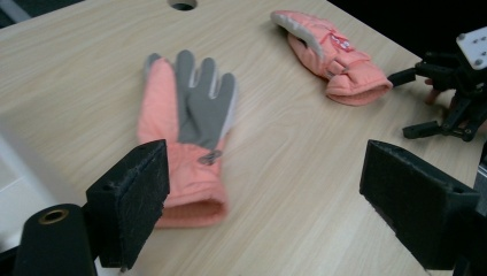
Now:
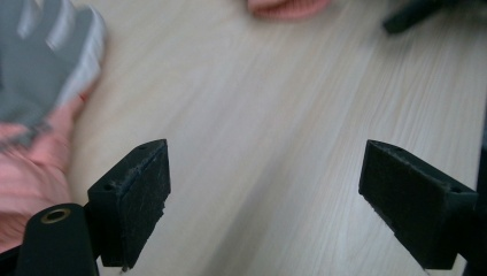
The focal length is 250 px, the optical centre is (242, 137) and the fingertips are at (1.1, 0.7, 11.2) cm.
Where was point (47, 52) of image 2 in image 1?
[209, 101]
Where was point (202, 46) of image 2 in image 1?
[293, 112]
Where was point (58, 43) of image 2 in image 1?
[212, 94]
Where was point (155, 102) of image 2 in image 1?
[264, 145]
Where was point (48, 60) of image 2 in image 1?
[212, 107]
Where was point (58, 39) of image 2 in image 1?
[212, 91]
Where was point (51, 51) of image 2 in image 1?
[210, 100]
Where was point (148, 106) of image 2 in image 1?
[260, 147]
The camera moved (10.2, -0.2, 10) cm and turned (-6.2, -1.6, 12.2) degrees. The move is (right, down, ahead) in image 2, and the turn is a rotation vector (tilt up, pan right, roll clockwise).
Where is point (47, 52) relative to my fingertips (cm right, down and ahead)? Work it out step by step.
In image 1: (209, 101)
Lens distortion: small
Corrected for the turn = (209, 101) rotated by (6.2, 1.6, -12.2) degrees = (206, 80)
Parallax in x = 206 - 47 = 159 px
Pixels from centre = 206 - 242 = -36 px
Depth = (focal length × move right - pixels from centre × move ahead) / parallax = (250 × 10.2 - (-36) × 10) / 159 = (2550 - (-360)) / 159 = 2910 / 159 = 18.3 cm
Right of the camera ≈ -14.5 cm
Down from the camera ≈ -6.3 cm
Offset = (right, down, depth) - fingertips = (-14.5, -6.3, 18.3) - (1.1, 0.7, 11.2) = (-15.6, -7.0, 7.1) cm
Between the fingers? no
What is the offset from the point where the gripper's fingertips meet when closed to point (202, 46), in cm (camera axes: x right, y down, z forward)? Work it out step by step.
In image 1: (293, 112)
Lens distortion: small
Corrected for the turn = (293, 112) rotated by (6.2, 1.6, -12.2) degrees = (292, 73)
Parallax in x = 292 - 202 = 90 px
Pixels from centre = 292 - 242 = 50 px
Depth = (focal length × move right - pixels from centre × move ahead) / parallax = (250 × 10.2 - 50 × 10) / 90 = (2550 - 500) / 90 = 2050 / 90 = 22.8 cm
Right of the camera = (x - centre x) × depth / focal length = (202 - 242) × 22.8 / 250 = -3.6 cm
Down from the camera = (y - centre y) × depth / focal length = (46 - 137) × 22.8 / 250 = -8.3 cm
Offset = (right, down, depth) - fingertips = (-3.6, -8.3, 22.8) - (1.1, 0.7, 11.2) = (-4.7, -9.0, 11.6) cm
Between the fingers? no
